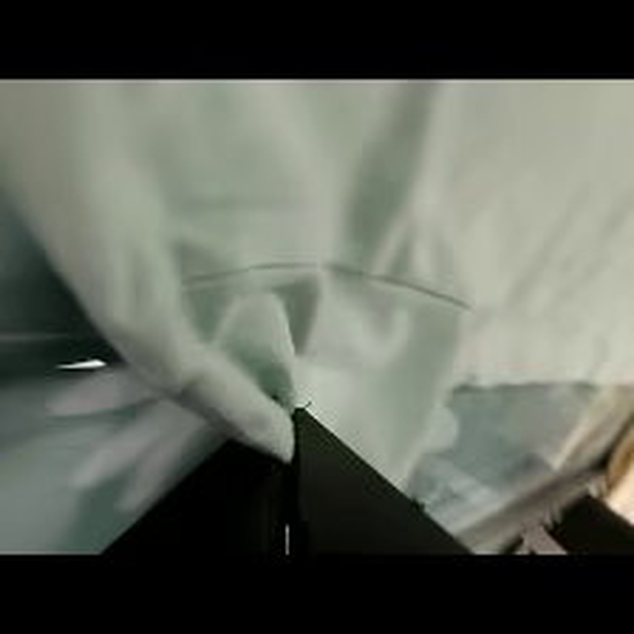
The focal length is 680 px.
hey which is further back, pixel (423,97) or pixel (83,335) -> Pixel (423,97).
Let me know whether pixel (544,533) is farther from the camera than 37 centimeters. (Y/N) -> Y.
Looking at this photo, is pixel (41,258) farther from the camera than pixel (550,527)? (Y/N) -> N.
Distance of pixel (35,309) from the lens in cm? -> ~12.9 centimeters.
